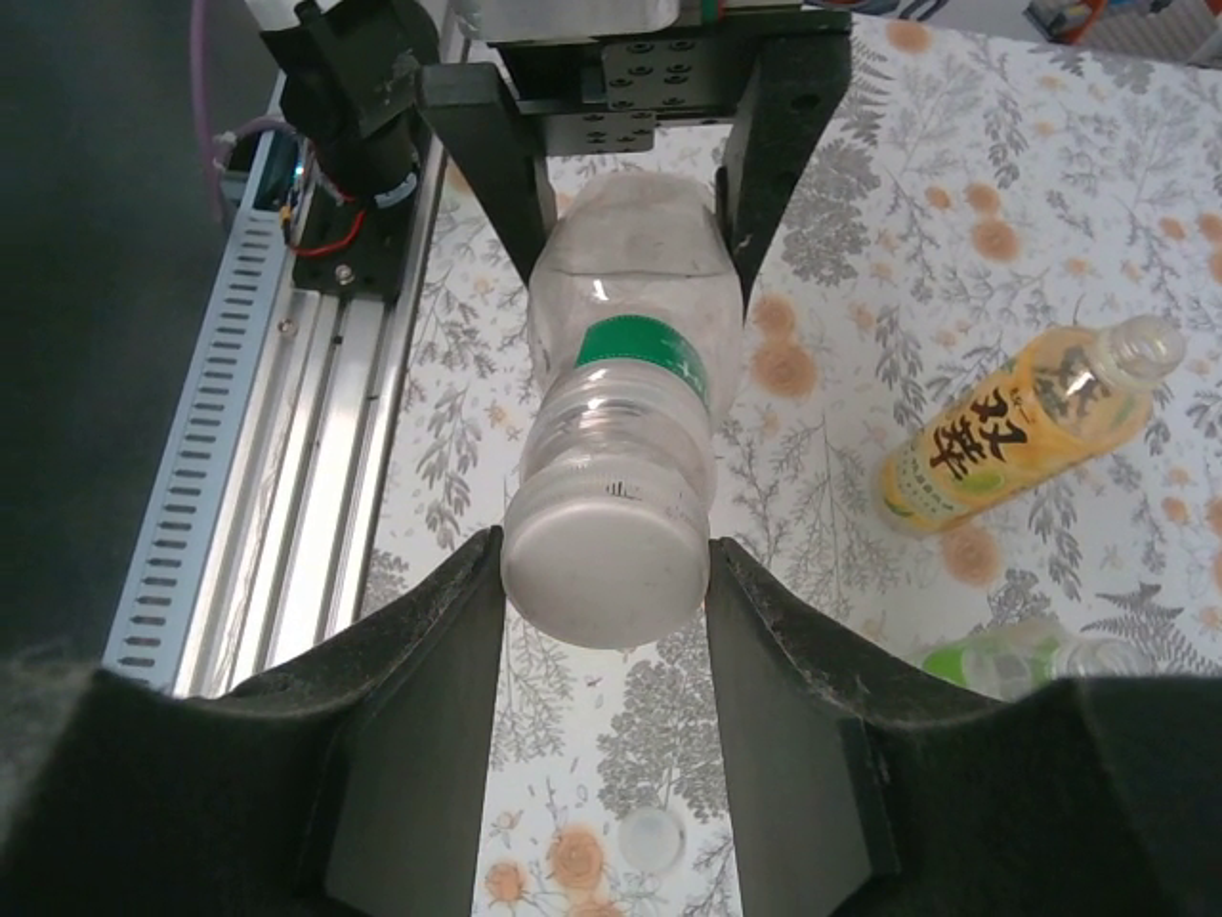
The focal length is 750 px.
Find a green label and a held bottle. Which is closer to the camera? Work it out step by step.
Green label: at (642, 350), depth: about 17.1 cm
Held bottle: at (615, 459), depth: about 13.8 cm
Depths: 13.8 < 17.1
Closer: held bottle
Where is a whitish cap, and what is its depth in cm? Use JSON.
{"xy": [606, 562], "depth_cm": 13.5}
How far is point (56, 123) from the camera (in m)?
0.53
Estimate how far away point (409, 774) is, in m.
0.08
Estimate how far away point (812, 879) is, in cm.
7.3
